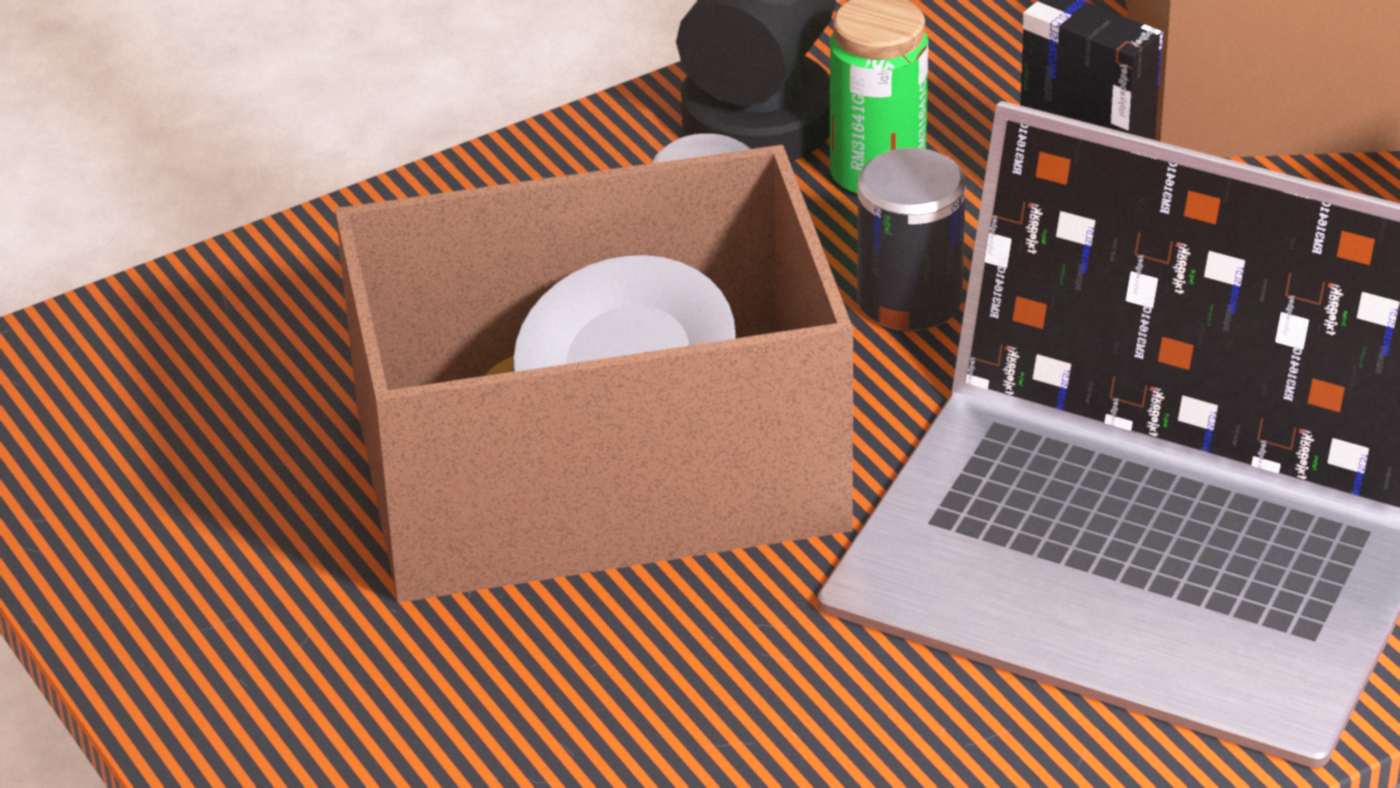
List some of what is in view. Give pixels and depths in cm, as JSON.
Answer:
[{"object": "jar", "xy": [876, 84], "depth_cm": 258.7}, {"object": "can", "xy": [910, 239], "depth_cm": 248.3}]

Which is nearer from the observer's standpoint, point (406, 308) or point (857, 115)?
point (406, 308)

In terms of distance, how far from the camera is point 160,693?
228.3 centimetres

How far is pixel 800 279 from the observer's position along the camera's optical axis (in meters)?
2.39

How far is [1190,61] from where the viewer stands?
2630mm

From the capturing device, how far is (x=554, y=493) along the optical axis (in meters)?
2.31

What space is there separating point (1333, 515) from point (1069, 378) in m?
0.20

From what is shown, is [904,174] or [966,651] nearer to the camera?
[966,651]

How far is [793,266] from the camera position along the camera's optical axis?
7.899 feet

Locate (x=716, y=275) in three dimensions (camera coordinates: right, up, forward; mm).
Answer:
(11, 80, 2473)

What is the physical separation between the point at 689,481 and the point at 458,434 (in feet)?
0.53

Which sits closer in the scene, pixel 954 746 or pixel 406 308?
pixel 954 746

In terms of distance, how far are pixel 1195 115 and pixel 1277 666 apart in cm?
54.7

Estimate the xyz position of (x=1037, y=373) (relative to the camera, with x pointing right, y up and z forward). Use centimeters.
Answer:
(22.6, 1.4, 243.8)

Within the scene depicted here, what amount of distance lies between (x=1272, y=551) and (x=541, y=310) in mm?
501

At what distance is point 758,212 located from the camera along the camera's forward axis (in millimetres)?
2446

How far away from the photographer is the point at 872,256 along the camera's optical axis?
2508mm

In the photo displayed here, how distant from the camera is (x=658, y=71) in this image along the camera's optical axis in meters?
2.79
